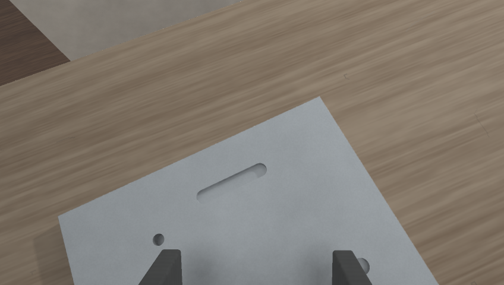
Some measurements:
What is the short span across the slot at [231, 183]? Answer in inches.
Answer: 0.3 inches.
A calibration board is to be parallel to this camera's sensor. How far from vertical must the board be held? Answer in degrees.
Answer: 70 deg.
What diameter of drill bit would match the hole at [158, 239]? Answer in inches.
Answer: 0.2 inches.
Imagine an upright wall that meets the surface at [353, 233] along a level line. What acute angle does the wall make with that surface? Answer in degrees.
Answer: 90 deg.
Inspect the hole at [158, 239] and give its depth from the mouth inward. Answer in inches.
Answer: 0.3 inches.
